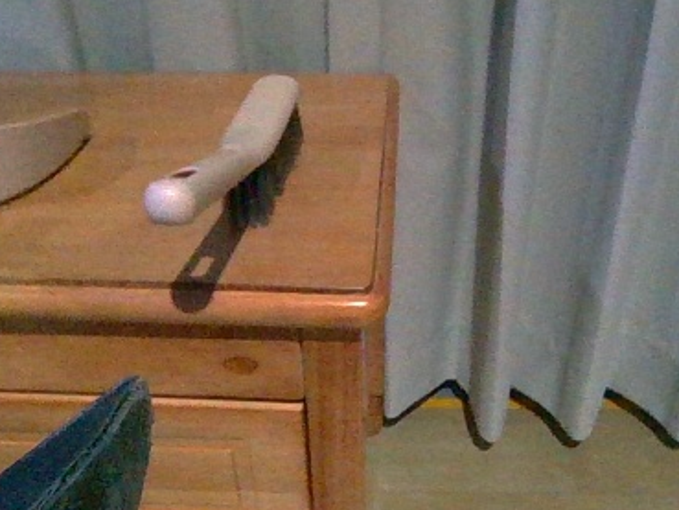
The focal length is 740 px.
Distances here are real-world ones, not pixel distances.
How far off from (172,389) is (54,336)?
0.09 meters

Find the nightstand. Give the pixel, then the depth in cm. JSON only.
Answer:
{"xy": [321, 289], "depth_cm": 45.4}

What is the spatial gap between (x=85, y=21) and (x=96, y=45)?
27 millimetres

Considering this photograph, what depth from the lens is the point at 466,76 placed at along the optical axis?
0.81 meters

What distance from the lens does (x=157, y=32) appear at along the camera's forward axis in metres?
0.78

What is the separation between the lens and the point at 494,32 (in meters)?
0.78

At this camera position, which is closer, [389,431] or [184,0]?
[184,0]

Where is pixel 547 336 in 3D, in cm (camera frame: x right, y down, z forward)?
(28.5, 11.1, 98.9)

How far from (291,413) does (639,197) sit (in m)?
0.49

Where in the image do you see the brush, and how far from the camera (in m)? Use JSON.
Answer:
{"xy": [232, 150], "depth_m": 0.444}

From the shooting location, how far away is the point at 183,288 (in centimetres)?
45.8

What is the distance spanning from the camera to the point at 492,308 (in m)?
0.93

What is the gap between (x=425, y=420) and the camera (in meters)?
1.11

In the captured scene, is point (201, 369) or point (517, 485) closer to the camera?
point (201, 369)

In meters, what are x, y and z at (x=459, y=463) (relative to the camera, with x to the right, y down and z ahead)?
(0.170, 0.295, 1.035)

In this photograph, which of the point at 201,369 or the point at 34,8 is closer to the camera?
the point at 201,369

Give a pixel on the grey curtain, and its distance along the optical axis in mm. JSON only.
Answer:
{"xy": [643, 67], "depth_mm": 714}

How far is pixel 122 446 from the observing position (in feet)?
0.31

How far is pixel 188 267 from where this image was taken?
0.48m

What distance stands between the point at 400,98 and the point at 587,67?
20.6 cm
